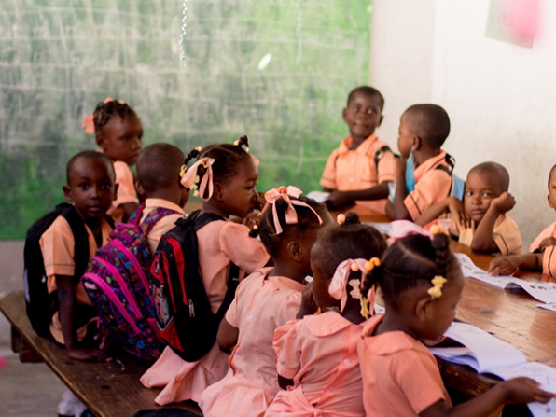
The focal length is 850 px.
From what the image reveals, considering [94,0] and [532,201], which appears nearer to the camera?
[532,201]

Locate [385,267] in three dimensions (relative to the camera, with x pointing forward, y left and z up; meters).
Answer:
(1.99, -0.25, -0.14)

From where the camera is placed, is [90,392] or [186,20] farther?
[186,20]

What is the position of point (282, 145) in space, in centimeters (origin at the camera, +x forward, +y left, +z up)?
(591, -3, 44)

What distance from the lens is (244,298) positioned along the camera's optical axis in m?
2.59

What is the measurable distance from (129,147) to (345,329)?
108 inches

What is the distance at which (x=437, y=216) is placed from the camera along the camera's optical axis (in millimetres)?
3988

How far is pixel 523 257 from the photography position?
313cm

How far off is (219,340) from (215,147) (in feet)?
2.34

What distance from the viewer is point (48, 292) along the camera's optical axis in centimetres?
351

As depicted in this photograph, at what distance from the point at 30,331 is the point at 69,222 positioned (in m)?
0.58

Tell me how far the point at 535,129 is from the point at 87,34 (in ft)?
9.12

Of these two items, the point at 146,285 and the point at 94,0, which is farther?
the point at 94,0

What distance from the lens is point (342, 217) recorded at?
91.6 inches

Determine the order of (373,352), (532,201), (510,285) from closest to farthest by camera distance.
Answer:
(373,352)
(510,285)
(532,201)

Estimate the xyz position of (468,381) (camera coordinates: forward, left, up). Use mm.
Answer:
(2036, -455, -412)

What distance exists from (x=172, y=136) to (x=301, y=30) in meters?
1.15

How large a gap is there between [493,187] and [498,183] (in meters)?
0.03

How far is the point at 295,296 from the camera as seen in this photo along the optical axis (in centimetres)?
245

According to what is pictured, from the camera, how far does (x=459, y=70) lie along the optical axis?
16.8 feet

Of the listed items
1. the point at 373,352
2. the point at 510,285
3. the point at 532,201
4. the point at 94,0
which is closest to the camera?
the point at 373,352

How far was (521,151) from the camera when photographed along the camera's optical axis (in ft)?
15.0

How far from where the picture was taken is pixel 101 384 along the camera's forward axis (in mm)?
3132
